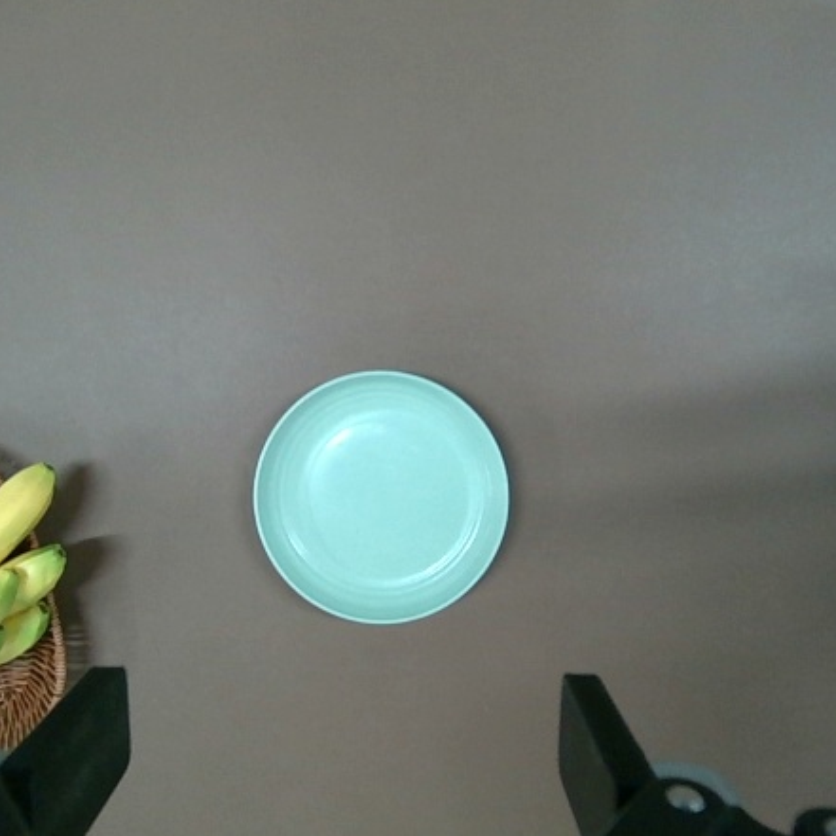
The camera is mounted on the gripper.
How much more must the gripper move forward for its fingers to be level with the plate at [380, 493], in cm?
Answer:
Still 42.5cm.
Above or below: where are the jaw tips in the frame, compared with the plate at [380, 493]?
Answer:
The jaw tips appear below the plate at [380, 493] in the frame.
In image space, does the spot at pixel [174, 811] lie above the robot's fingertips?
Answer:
No.
